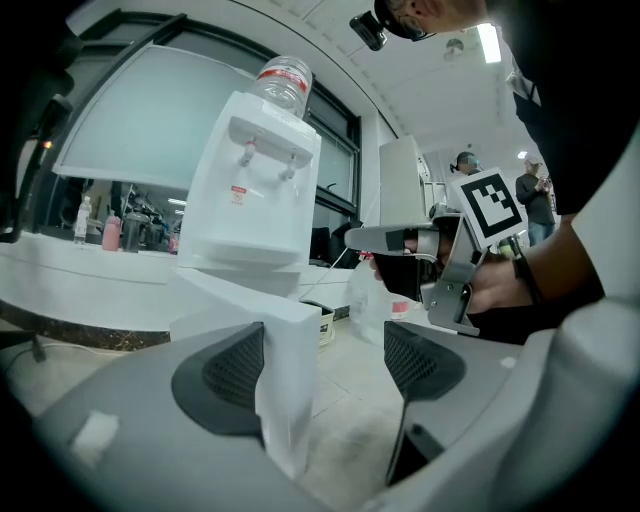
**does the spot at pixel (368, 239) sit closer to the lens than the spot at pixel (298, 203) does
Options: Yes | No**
Yes

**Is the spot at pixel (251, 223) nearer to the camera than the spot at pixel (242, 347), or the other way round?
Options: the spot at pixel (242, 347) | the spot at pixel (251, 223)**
the spot at pixel (242, 347)

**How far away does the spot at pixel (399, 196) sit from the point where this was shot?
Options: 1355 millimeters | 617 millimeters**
1355 millimeters

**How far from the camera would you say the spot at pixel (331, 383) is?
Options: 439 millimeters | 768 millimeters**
439 millimeters

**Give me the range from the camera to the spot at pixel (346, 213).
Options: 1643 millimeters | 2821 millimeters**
1643 millimeters

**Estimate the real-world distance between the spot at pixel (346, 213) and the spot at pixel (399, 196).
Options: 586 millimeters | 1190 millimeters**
586 millimeters

